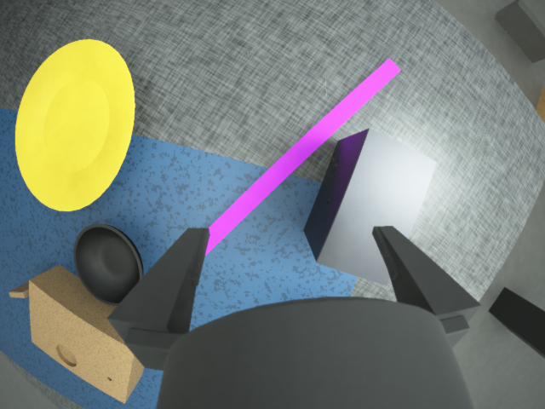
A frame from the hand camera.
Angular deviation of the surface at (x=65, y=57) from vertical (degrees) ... 66
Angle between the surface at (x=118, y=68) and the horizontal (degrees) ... 24
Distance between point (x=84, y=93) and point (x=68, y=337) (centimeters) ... 24.0
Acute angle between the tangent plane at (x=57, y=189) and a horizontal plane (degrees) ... 24
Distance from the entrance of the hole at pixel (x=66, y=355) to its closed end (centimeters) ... 0.5
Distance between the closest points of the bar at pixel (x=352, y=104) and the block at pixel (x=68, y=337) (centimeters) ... 8.2
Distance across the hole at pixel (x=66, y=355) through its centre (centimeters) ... 2.9
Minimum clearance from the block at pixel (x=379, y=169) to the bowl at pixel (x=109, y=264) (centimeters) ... 13.8
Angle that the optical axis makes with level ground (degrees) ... 82
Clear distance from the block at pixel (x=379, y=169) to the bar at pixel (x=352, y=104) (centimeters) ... 0.7
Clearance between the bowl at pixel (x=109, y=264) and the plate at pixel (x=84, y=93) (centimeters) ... 1.9
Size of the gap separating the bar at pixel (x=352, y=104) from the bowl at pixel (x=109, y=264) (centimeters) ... 3.7
